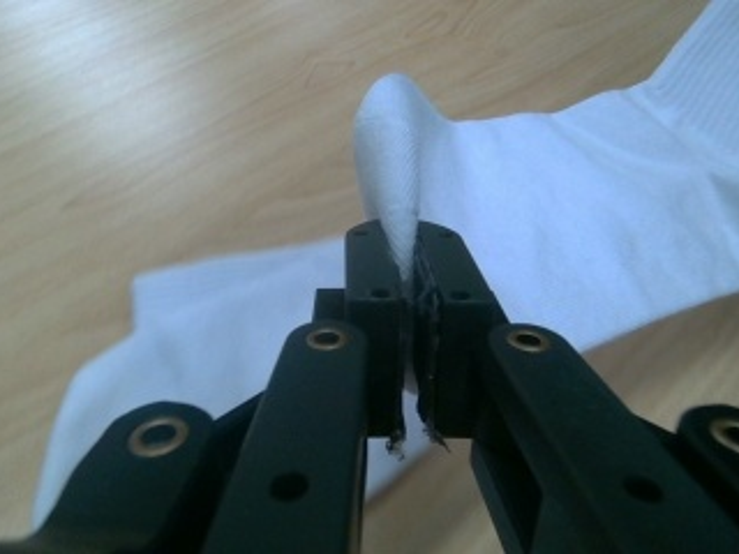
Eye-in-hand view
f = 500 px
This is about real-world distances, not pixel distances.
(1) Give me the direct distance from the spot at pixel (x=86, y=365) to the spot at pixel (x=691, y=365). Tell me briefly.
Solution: Just about 215 millimetres.
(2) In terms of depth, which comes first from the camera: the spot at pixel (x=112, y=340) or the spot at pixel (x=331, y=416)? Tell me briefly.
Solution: The spot at pixel (x=331, y=416), it seems.
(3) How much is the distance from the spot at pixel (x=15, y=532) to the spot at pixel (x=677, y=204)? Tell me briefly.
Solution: Around 240 millimetres, point to point.
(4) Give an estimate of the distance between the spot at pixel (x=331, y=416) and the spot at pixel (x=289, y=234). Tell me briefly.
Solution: Somewhere around 147 millimetres.
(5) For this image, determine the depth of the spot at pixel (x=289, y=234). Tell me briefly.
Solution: That's 203 millimetres.
